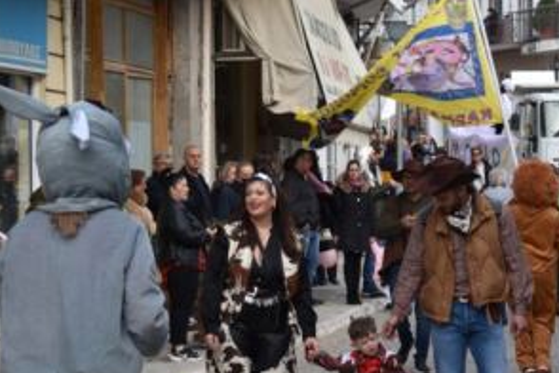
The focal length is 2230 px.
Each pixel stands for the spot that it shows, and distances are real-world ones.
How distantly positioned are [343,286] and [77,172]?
867 inches

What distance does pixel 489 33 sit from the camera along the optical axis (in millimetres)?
72997

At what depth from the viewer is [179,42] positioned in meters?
28.1

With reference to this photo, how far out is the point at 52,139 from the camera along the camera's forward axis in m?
7.60

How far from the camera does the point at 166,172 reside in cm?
2125

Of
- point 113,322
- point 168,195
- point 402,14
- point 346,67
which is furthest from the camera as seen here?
point 402,14

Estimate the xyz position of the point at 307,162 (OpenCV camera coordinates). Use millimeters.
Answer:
(294, -254, 23812)

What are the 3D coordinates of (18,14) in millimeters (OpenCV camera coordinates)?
(-2477, -1632, 21367)

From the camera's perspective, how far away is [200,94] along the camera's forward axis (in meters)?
28.2

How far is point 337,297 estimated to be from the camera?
1067 inches

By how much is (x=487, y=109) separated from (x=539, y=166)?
4159mm

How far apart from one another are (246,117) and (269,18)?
3.91m

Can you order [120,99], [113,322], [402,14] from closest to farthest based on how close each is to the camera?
[113,322]
[120,99]
[402,14]

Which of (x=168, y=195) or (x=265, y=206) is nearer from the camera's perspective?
(x=265, y=206)

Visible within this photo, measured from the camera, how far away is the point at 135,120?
26835 millimetres

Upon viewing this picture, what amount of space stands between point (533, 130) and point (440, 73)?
23.4 meters

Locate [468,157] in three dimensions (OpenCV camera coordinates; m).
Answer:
(3.54, -0.55, 41.60)

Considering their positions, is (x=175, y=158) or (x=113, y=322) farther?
(x=175, y=158)

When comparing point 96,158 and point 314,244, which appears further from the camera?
point 314,244

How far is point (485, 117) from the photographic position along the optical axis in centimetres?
2252

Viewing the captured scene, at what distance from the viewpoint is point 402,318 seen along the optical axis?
482 inches

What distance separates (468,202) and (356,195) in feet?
45.7

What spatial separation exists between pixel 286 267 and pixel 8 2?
10.0m
